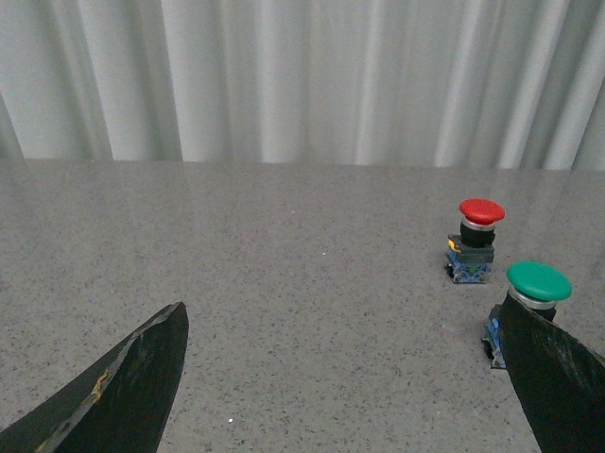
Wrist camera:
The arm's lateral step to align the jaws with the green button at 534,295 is 5.5 inches to the right.
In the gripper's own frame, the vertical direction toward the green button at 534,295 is down.
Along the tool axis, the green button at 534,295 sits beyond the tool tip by 4.3 inches.
